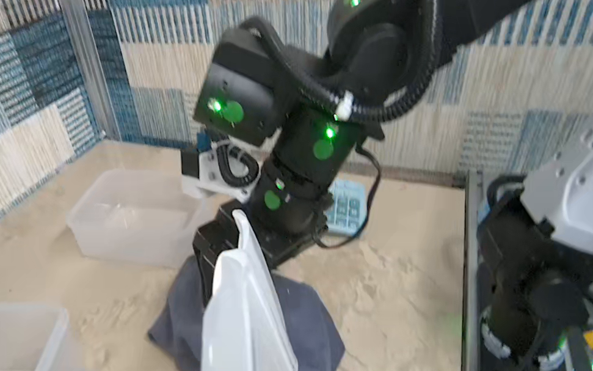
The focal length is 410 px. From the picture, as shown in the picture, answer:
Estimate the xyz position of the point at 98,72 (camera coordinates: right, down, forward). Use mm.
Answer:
(-417, -222, 817)

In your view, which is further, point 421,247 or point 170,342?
point 421,247

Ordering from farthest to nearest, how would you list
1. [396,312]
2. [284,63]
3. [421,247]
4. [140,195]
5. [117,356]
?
[140,195] → [421,247] → [396,312] → [117,356] → [284,63]

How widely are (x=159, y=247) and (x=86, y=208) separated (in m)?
0.140

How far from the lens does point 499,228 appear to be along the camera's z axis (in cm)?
39.9

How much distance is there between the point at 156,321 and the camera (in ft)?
1.494

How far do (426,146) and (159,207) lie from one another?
1.462ft

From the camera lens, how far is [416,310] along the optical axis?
19.51 inches

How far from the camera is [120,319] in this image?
46.7 cm

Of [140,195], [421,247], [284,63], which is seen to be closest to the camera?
[284,63]

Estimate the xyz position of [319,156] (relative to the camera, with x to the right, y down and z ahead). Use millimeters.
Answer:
(15, -21, 338)

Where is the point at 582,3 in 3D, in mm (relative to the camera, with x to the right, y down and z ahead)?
(330, -199, 572)

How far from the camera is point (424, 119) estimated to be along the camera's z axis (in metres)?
0.697

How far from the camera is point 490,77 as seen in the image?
0.640m

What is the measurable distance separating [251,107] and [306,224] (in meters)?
0.113

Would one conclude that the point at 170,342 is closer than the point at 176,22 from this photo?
Yes

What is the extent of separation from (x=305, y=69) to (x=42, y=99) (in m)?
0.639

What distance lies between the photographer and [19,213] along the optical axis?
2.104 ft

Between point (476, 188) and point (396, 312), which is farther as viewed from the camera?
point (476, 188)

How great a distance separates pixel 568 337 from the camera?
1.475ft

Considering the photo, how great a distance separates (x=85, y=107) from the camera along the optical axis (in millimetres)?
824

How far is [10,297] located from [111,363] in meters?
0.195

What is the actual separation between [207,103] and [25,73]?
56.3 cm
